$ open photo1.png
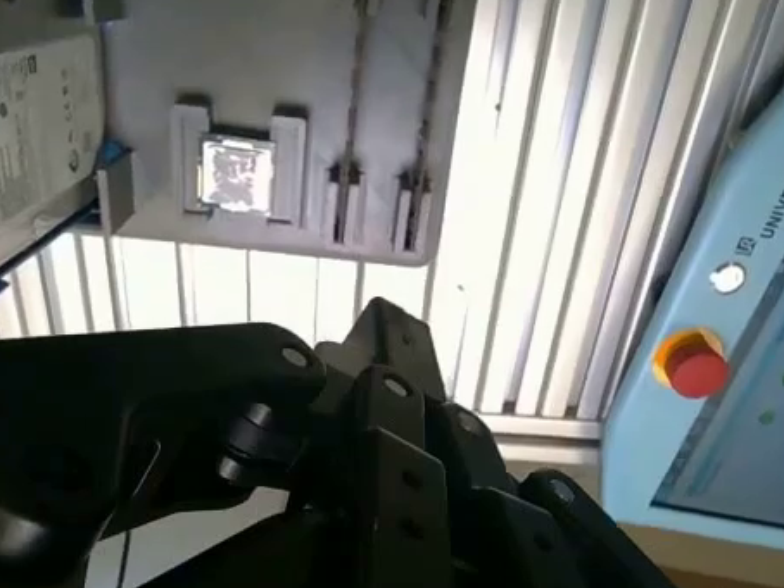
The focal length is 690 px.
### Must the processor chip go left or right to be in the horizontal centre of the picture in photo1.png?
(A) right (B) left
(A)

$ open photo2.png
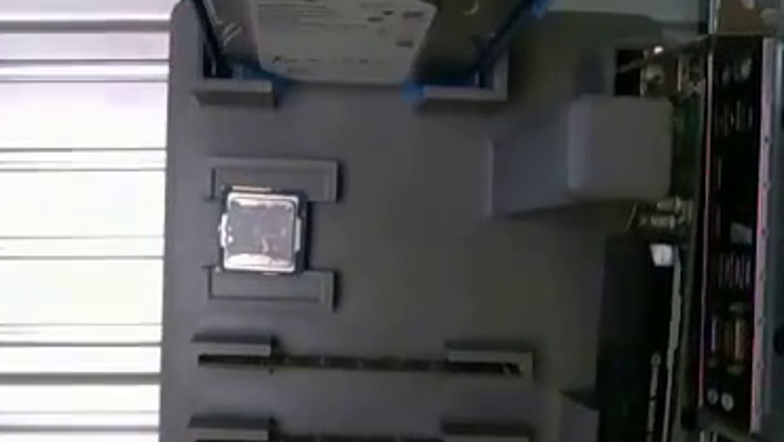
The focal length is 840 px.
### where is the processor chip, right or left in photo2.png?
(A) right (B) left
(B)

